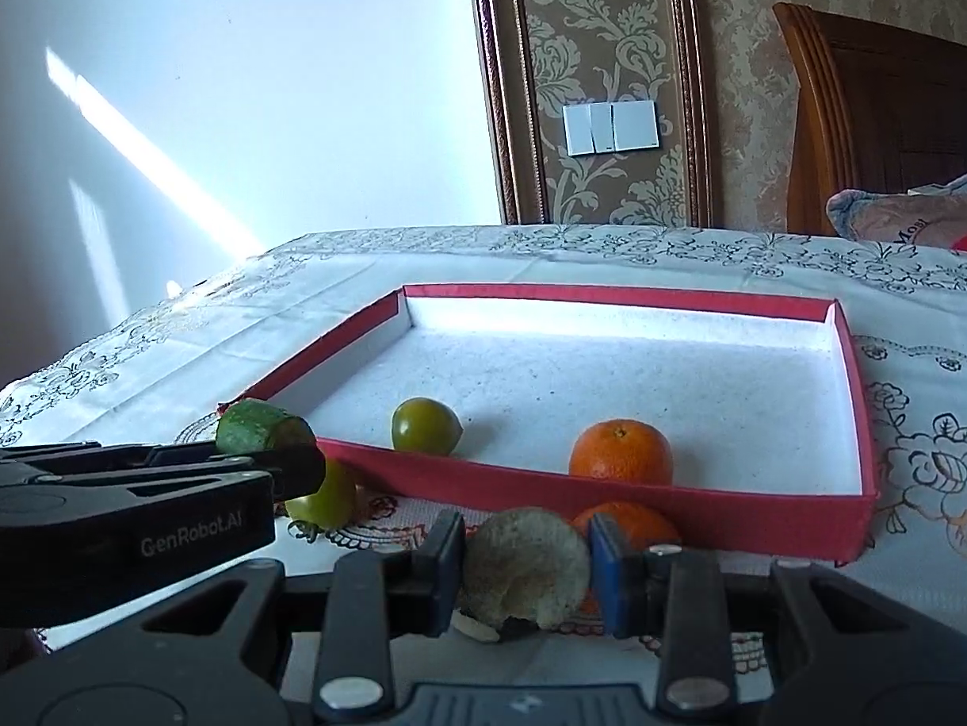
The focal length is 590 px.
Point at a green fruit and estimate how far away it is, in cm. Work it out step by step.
Location: (425, 426)
Opposite edges: (391, 421), (462, 430)
Span in pixels = sqrt((462 - 391)^2 + (430 - 421)^2) = 72 px
Physical span: about 3.5 cm
Depth = focal length * physical span / span in pixels = 590 * 3.5 / 72 = 28.7 cm
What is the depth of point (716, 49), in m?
1.01
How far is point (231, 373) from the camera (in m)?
0.43
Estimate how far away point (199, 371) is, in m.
0.45
